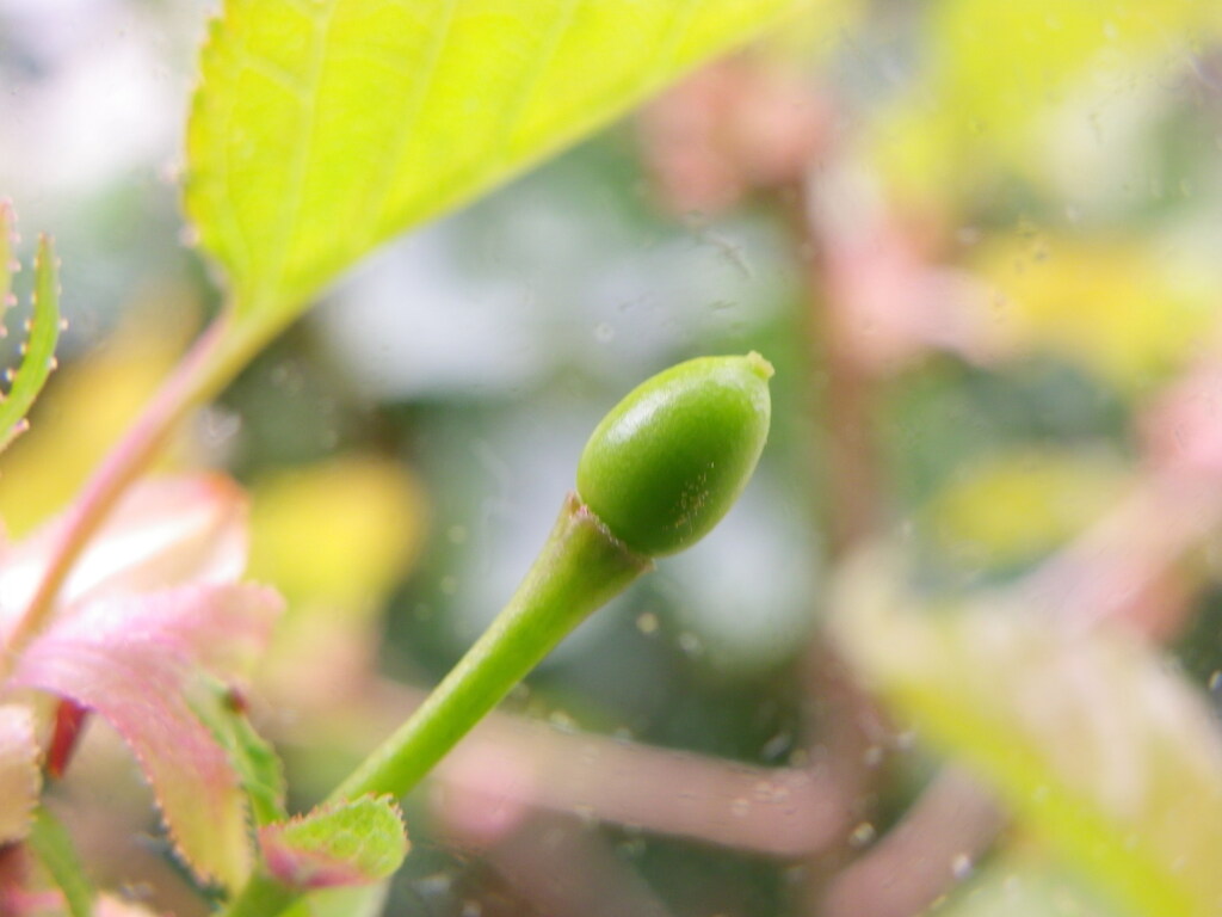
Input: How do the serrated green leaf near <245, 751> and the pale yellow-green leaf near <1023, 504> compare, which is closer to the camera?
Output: the serrated green leaf
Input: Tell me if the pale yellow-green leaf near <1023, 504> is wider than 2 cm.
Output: no
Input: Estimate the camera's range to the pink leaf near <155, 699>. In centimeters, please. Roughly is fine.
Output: about 7 cm
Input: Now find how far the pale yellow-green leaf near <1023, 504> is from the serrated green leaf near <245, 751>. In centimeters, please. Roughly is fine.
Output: about 12 cm
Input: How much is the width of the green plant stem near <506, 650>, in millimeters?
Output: about 2 mm
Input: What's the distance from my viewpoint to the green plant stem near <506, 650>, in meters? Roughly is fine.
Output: about 0.07 m
